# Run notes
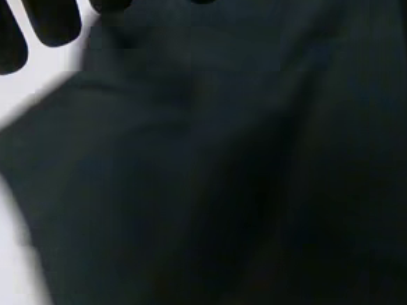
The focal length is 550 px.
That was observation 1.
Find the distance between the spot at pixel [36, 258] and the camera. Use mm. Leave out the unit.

298

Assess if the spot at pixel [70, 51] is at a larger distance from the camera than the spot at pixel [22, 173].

yep

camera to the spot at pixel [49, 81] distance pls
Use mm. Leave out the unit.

426

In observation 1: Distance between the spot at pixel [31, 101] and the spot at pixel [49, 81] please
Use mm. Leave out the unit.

24

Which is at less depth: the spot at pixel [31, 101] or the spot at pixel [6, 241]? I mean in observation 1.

spot at pixel [6, 241]

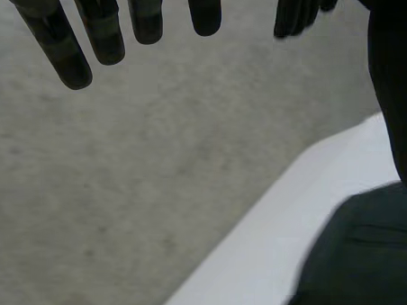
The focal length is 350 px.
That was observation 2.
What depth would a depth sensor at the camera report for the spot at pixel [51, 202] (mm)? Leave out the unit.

570

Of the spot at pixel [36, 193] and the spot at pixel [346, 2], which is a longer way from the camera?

spot at pixel [346, 2]

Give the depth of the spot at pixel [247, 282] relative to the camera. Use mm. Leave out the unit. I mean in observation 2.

459

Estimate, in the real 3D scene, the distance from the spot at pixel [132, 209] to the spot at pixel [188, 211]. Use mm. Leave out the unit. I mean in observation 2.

112

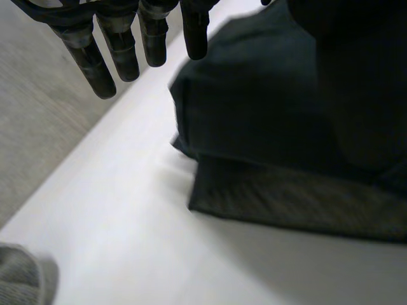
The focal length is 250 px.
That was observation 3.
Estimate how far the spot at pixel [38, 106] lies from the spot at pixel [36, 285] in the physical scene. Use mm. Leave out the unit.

437

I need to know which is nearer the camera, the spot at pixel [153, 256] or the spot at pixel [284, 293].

spot at pixel [284, 293]

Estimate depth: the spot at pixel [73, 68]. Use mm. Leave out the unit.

583

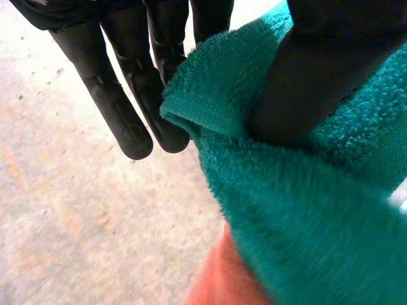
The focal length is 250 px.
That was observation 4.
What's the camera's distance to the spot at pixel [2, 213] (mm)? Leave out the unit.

478

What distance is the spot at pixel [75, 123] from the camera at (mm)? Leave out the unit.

563

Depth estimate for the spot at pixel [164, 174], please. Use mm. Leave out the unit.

577

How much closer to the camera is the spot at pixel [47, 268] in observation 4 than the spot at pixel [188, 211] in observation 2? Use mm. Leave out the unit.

210

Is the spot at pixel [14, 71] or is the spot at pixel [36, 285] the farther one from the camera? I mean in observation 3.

spot at pixel [14, 71]

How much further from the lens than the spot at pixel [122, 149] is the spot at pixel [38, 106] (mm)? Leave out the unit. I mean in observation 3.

156

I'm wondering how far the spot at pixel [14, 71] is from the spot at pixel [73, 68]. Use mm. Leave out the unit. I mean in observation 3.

115

